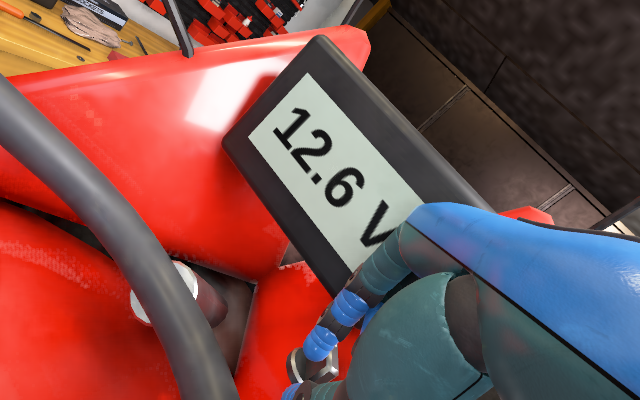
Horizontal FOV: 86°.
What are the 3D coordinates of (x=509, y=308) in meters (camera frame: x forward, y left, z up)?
(0.064, -0.035, -0.020)

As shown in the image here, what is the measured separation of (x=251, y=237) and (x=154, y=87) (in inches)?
5.52

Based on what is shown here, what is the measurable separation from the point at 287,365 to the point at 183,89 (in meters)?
0.19

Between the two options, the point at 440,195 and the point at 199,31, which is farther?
the point at 199,31

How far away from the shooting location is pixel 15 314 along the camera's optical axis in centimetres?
15.9

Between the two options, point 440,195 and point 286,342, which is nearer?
point 440,195

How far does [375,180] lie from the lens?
207mm

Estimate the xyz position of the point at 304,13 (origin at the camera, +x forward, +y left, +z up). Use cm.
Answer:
(240.6, 10.9, 130.7)

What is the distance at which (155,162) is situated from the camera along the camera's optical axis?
0.24 metres

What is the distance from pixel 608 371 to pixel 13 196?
28.6 cm

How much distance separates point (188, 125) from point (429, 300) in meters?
0.22

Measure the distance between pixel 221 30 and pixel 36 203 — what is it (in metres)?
2.01

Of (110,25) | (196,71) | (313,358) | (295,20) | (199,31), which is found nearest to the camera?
(313,358)

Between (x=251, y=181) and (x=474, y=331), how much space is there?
0.627 feet

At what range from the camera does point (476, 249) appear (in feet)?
0.28

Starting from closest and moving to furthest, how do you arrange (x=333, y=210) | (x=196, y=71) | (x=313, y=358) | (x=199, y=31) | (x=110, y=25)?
(x=313, y=358), (x=333, y=210), (x=196, y=71), (x=110, y=25), (x=199, y=31)

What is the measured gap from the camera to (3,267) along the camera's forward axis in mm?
170

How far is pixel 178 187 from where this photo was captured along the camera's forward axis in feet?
0.84

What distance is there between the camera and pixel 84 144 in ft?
0.72

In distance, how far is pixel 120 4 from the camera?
161.2cm

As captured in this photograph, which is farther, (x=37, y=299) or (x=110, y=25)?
(x=110, y=25)

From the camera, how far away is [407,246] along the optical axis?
0.12 metres

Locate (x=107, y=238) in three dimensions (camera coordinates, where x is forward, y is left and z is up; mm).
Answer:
(179, 111, -20)
